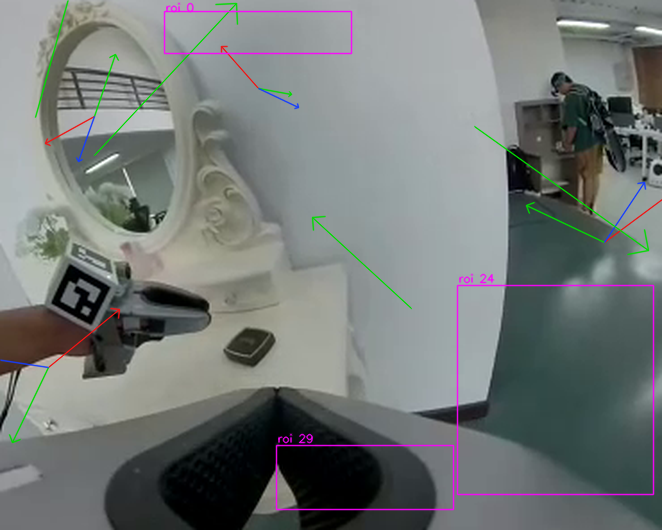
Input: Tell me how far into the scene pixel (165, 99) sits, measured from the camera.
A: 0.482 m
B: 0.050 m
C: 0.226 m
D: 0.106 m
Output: A
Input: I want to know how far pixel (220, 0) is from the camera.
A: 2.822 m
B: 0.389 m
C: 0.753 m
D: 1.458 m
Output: B
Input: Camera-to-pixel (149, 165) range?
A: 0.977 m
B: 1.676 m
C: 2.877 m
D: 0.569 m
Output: D
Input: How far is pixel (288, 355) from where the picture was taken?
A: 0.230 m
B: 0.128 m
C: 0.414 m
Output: C
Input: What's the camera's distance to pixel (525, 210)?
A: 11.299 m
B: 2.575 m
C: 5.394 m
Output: B
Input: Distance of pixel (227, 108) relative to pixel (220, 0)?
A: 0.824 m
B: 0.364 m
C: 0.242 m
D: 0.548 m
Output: C
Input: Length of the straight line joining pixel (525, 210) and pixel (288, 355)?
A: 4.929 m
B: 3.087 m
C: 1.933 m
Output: B
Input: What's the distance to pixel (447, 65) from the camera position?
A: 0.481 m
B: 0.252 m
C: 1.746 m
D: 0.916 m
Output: A
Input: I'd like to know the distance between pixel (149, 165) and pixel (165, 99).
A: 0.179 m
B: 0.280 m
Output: A
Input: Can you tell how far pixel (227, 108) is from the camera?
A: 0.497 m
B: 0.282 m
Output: A
